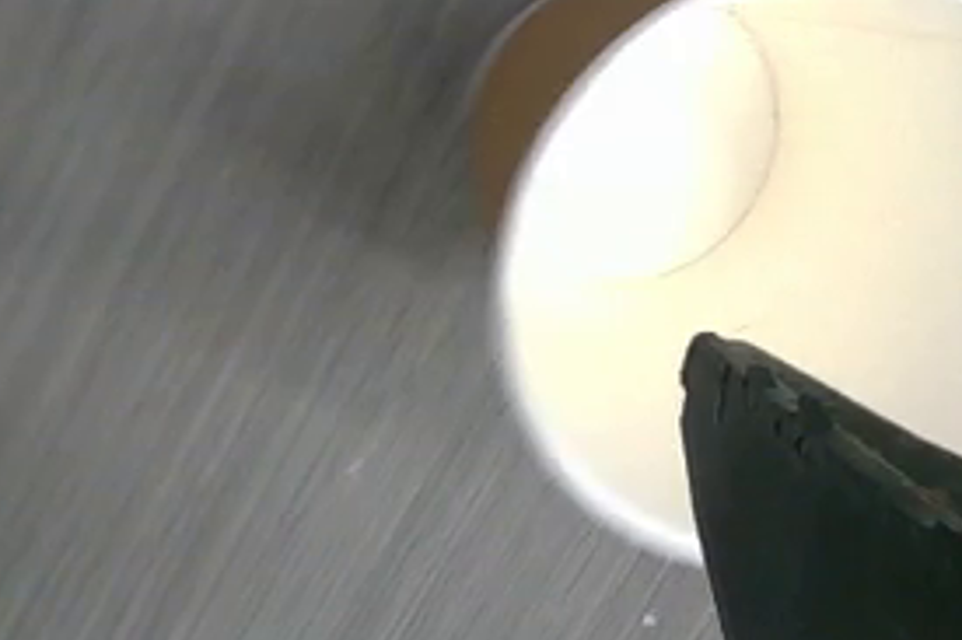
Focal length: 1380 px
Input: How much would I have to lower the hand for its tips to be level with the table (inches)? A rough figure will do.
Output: 5
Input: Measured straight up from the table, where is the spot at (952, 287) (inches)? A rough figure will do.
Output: 3
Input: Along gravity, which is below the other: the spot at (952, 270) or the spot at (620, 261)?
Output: spot at (620, 261)
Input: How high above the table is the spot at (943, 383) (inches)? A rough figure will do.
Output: 3
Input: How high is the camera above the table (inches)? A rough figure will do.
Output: 10
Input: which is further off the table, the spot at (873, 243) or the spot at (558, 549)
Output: spot at (873, 243)
